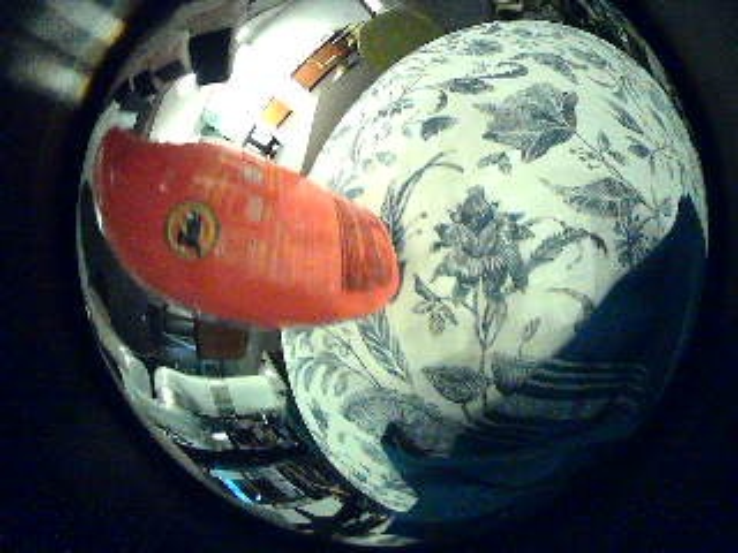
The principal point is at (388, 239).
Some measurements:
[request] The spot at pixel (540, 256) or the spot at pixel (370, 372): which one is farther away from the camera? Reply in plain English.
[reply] The spot at pixel (370, 372) is further.
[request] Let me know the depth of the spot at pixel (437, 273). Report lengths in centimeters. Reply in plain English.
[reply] Looks like 12.3 centimeters.
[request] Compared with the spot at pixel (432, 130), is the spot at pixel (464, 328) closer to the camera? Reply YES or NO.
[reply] YES
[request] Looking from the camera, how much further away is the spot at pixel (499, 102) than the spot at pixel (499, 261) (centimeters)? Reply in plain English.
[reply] The spot at pixel (499, 102) is 2.7 centimeters farther back.
